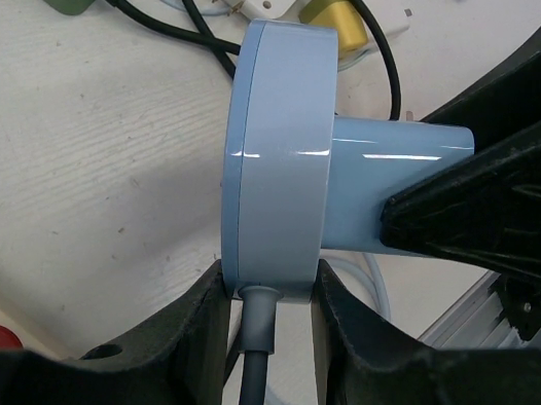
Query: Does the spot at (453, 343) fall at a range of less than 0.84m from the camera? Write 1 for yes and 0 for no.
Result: 1
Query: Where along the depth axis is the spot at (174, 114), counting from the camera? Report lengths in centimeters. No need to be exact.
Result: 26cm
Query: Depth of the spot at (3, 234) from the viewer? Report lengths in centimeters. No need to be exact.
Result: 21cm
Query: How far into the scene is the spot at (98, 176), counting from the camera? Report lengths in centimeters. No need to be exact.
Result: 23cm
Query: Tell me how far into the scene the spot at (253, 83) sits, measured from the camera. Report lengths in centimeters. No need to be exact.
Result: 10cm
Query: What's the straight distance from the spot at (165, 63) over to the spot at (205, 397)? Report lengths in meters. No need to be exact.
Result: 0.21m
